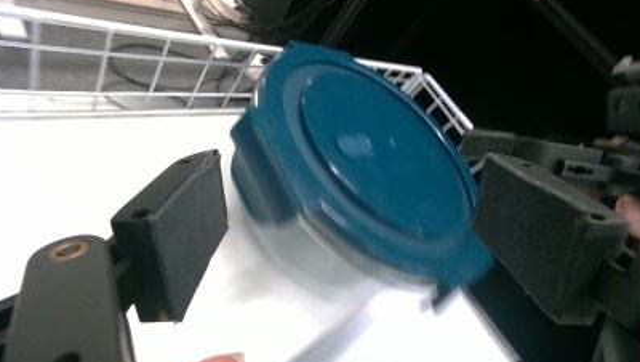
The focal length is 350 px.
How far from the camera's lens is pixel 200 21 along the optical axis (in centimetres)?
166.3

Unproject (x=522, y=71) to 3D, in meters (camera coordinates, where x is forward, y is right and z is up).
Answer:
(1.116, 0.664, 0.360)

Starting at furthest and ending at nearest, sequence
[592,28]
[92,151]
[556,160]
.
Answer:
[592,28], [556,160], [92,151]

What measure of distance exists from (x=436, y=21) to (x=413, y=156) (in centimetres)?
124.8

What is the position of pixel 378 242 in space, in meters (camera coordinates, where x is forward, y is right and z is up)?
(0.138, 0.023, -0.025)

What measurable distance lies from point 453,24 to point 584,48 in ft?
1.338

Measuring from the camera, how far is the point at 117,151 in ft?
0.569

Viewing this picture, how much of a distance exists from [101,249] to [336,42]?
1436 millimetres

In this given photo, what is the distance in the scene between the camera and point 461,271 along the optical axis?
15.8cm

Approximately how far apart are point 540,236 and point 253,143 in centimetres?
10.2

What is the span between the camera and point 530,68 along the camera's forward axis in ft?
3.610

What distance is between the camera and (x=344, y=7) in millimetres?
1381

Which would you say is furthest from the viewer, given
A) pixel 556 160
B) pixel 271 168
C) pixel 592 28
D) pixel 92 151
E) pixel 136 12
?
pixel 136 12

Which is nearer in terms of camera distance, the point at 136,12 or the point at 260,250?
the point at 260,250

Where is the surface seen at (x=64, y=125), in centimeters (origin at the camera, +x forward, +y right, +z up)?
(16.7, -12.2, 2.6)

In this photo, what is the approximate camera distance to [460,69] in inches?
48.59

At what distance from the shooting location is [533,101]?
1115mm

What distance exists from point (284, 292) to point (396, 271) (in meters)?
0.069

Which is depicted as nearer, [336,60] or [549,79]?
[336,60]

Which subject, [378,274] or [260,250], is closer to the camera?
[378,274]

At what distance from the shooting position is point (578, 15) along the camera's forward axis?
1031 mm

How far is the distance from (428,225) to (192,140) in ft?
0.456

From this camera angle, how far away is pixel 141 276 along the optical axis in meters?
0.073
